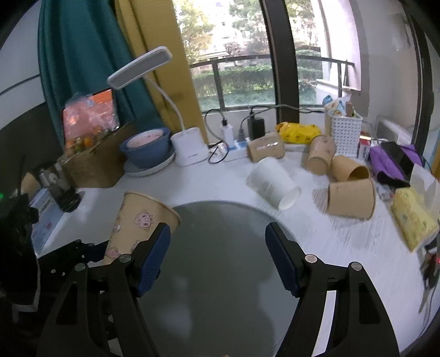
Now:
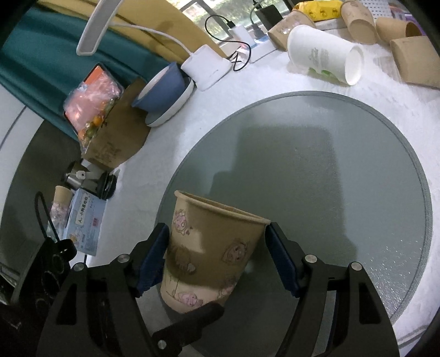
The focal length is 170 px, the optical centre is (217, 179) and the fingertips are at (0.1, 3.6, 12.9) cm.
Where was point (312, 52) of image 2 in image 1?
[265, 183]
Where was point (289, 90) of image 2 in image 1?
[239, 200]
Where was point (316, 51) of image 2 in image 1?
[267, 183]
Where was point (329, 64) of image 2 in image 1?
[271, 195]
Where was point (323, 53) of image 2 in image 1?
[271, 187]
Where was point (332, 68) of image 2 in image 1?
[272, 198]
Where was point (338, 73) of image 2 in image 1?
[275, 202]
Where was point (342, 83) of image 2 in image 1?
[276, 208]
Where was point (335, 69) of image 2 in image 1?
[274, 199]
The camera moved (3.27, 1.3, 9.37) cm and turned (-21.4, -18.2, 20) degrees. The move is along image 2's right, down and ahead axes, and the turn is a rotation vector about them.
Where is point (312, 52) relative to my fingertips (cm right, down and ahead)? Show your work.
Match in image 1: (265, 183)
Lens distortion: too large to triangulate
Depth ≈ 12.8 cm
Right of the camera ≈ 10.9 cm
Down from the camera ≈ -14.6 cm
Offset = (right, down, depth) - fingertips = (10.9, -14.6, 12.8) - (0.1, 3.6, 12.9) = (10.8, -18.2, -0.1) cm
Between the fingers? no
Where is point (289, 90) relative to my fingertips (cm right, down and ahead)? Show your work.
Match in image 1: (239, 200)
Lens distortion: too large to triangulate
Depth ≈ 19.1 cm
Right of the camera ≈ 9.7 cm
Down from the camera ≈ -12.1 cm
Offset = (right, down, depth) - fingertips = (9.7, -12.1, 19.1) - (0.1, 3.6, 12.9) = (9.6, -15.7, 6.2) cm
Between the fingers? no
